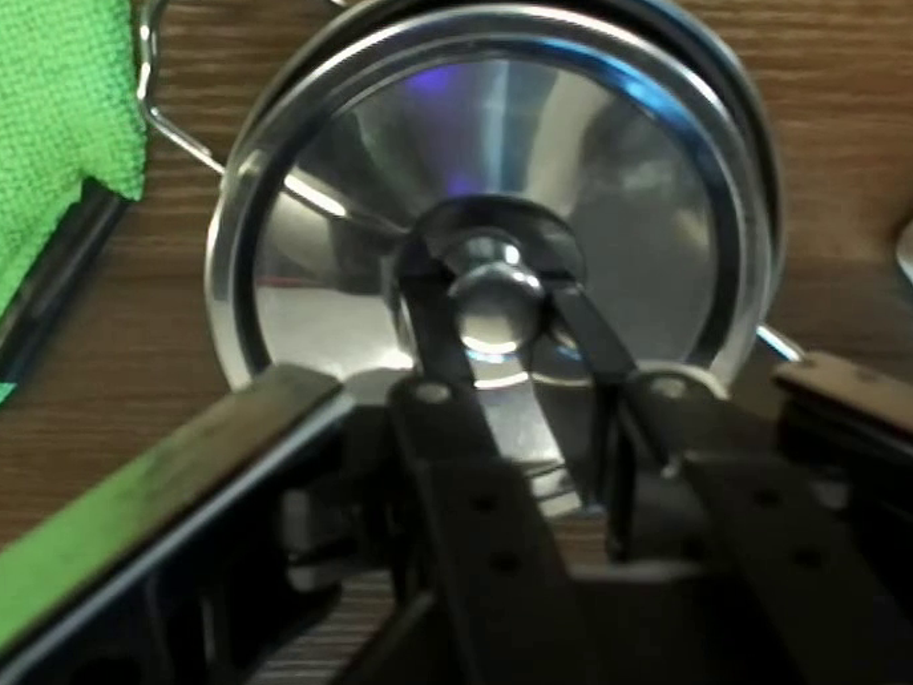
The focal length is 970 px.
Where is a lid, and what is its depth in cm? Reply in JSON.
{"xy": [497, 100], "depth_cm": 16.8}
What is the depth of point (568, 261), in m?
0.173
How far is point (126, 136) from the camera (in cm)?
19.6
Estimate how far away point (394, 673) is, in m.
0.091
